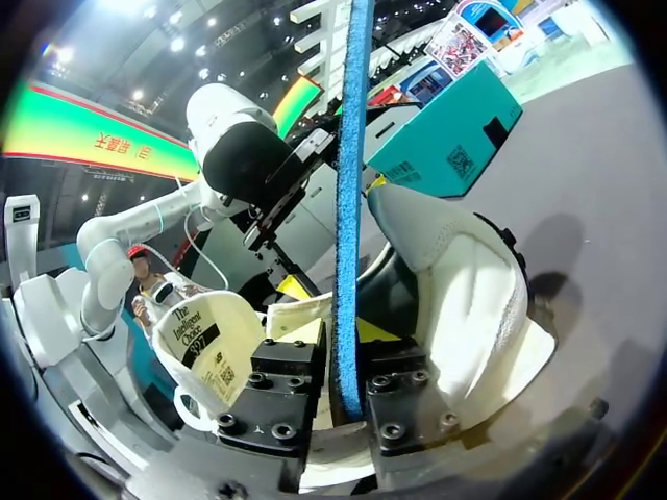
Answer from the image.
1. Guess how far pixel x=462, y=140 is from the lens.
28 centimetres
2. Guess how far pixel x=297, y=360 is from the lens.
7 centimetres
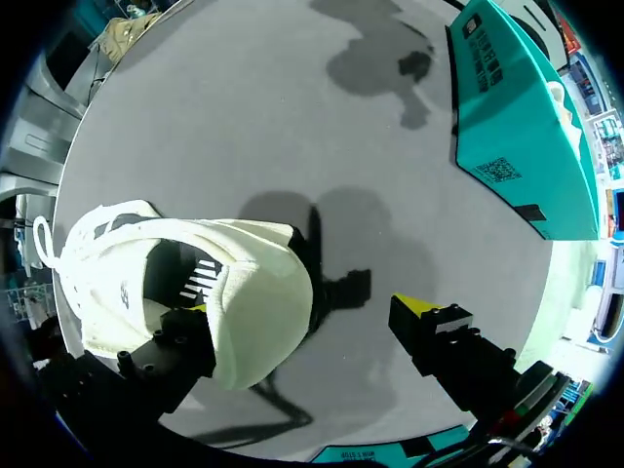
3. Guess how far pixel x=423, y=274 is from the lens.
18 centimetres
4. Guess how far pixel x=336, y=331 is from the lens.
17 centimetres
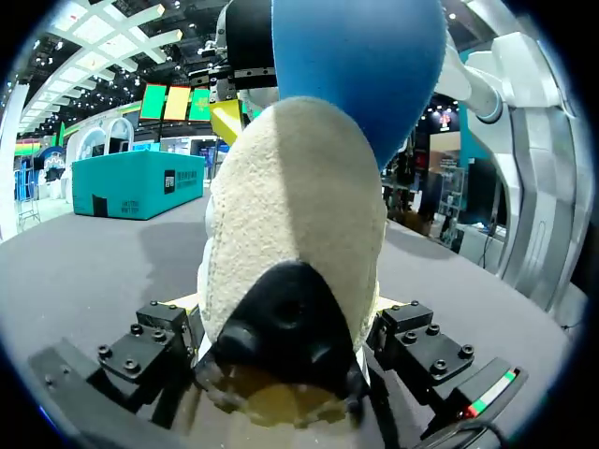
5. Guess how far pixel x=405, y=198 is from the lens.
254 centimetres
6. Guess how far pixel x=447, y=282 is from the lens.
19 centimetres
